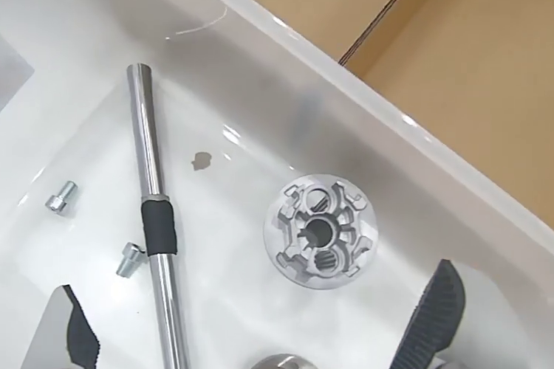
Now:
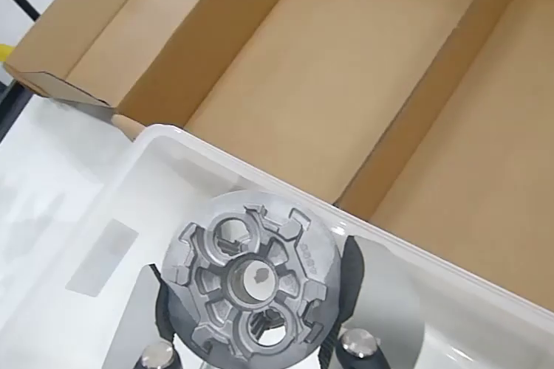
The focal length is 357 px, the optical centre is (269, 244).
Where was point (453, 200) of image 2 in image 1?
[411, 114]
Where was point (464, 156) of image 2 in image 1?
[428, 70]
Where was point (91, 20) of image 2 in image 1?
out of view
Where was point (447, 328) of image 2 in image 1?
[396, 241]
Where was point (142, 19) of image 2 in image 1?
out of view
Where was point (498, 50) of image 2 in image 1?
out of view
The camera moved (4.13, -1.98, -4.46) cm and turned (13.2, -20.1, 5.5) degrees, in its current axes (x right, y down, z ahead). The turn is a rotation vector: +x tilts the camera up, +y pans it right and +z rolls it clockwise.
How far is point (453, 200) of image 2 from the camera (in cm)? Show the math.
Same point in image 1: (411, 114)
Lens distortion: small
Corrected for the turn = (411, 114) rotated by (-13.2, 20.1, -5.5) degrees = (558, 162)
Disparity in x = 558 - 453 = 105 px
Pixels from centre = 558 - 269 = 289 px
Depth = (focal length * move right - pixels from centre * move ahead) / disparity = (357 * 4.13 - 289 * (-4.46)) / 105 = (1474.41 - (-1288.94)) / 105 = 2763.35 / 105 = 26.3 cm
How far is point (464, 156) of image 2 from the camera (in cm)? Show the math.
Same point in image 1: (428, 70)
Lens distortion: too large to triangulate
Depth by eye: about 27.0 cm
